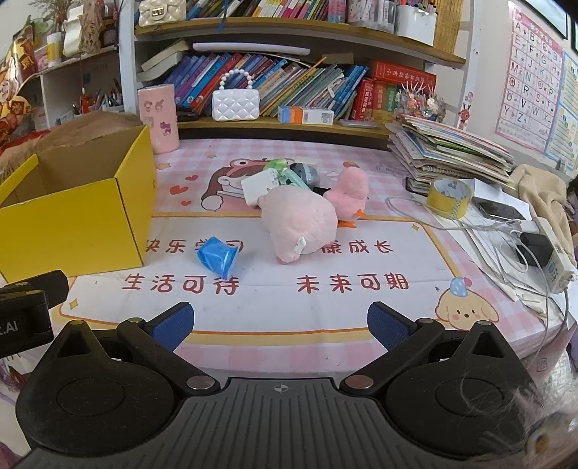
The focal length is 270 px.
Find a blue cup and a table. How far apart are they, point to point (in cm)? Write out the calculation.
Blue cup: at (215, 258), depth ≈ 28.5 cm
Table: at (325, 309), depth ≈ 26.5 cm
Offset in the image plane ≈ 12.6 cm
Depth offset = 28.5 - 26.5 = 2.0 cm
Total distance = √(offset in the image plane² + depth offset²) = √(12.6² + 2.0²) = 12.8 cm
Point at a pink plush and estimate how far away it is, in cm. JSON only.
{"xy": [298, 224], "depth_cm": 27.8}
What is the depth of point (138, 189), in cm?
30.0
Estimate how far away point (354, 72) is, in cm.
63.3
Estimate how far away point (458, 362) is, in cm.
5.7
